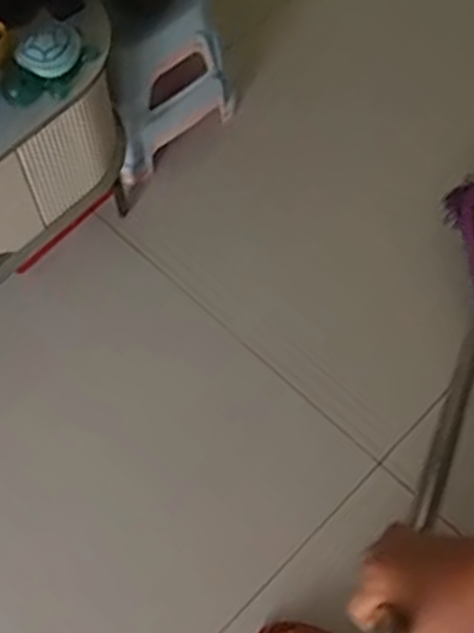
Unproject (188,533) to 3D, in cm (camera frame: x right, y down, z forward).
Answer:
(-8.9, 39.5, 149.0)

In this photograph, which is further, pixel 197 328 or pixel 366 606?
pixel 197 328

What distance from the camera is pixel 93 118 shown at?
1301 mm

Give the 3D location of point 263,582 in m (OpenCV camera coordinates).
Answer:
(0.046, 0.465, 1.436)

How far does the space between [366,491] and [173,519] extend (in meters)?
0.370

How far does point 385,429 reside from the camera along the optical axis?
1.332 metres

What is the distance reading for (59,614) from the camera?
1.415 m

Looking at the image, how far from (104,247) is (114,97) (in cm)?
27.3

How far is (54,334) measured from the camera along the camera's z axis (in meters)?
1.540

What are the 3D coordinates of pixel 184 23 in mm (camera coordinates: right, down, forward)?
(-90, -497, 1400)

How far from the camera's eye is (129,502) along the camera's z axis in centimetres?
151.6

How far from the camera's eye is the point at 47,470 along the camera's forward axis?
1.507m

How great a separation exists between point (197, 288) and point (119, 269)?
0.172m

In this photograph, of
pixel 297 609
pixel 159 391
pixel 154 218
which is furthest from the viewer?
pixel 154 218

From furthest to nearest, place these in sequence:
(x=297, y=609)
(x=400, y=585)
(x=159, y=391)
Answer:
(x=159, y=391) > (x=297, y=609) > (x=400, y=585)

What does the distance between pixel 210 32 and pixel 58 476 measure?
0.843 meters

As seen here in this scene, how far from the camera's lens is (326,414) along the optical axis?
54.44 inches

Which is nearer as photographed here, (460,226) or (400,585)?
(400,585)

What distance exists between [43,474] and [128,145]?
0.624 metres

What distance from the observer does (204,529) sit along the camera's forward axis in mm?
1480

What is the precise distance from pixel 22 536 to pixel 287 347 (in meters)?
0.587

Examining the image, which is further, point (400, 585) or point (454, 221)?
point (454, 221)

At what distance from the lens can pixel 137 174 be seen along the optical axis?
1.550 metres
